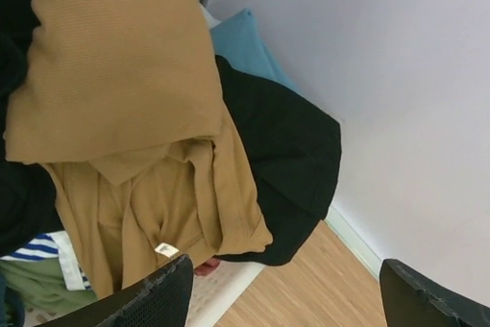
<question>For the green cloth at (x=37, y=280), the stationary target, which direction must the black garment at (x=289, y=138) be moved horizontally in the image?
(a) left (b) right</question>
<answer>(a)</answer>
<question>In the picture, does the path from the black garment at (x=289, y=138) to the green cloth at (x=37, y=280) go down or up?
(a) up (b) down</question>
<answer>(b)</answer>
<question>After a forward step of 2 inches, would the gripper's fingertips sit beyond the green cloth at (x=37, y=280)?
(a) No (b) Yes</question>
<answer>(a)</answer>
